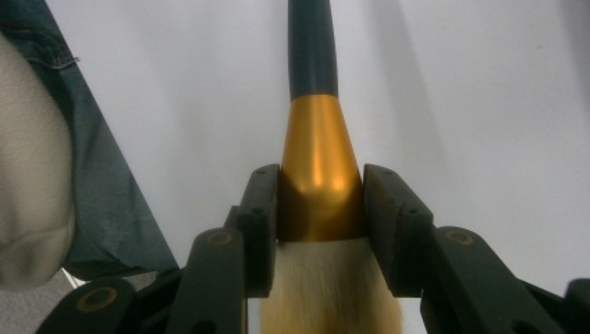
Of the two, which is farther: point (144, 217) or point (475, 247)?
point (144, 217)

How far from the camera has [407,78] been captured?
6.47 inches

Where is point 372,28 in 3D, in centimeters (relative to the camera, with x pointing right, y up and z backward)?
(4.1, 7.4, -16.0)

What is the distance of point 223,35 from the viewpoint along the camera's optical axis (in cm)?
17.0

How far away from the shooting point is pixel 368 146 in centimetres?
17.5

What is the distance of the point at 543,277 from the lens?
0.182 metres

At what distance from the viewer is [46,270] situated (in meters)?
0.267

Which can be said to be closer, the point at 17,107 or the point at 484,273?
the point at 484,273

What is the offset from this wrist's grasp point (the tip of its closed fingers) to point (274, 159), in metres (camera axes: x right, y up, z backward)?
(-0.021, 0.011, -0.072)

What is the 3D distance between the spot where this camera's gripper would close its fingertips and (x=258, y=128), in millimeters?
80

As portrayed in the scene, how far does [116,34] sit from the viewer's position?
17.6cm

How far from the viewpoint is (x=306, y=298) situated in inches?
2.97

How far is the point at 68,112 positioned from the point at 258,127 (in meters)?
0.171

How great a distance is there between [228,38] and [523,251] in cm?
21.3

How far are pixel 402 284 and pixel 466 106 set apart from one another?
13.2 cm

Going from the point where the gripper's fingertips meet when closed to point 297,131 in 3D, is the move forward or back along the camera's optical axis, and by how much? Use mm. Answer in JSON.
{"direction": "back", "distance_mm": 34}

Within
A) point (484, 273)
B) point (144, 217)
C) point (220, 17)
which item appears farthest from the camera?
point (144, 217)

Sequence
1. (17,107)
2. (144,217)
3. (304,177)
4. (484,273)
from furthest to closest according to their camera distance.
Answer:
(144,217) → (17,107) → (304,177) → (484,273)

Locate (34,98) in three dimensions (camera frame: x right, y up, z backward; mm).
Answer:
(-183, 48, -211)

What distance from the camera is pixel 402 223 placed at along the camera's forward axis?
0.067 m

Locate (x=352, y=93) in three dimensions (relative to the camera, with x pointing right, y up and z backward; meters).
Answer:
(0.033, 0.041, -0.169)

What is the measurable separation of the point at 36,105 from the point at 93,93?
0.064 meters

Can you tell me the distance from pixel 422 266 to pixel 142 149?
0.586ft

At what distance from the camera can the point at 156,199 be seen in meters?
0.199

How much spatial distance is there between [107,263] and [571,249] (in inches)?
14.83

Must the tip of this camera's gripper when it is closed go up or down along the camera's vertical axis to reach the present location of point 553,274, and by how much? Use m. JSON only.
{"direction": "down", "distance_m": 0.058}

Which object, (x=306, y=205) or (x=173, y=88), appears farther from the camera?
(x=173, y=88)
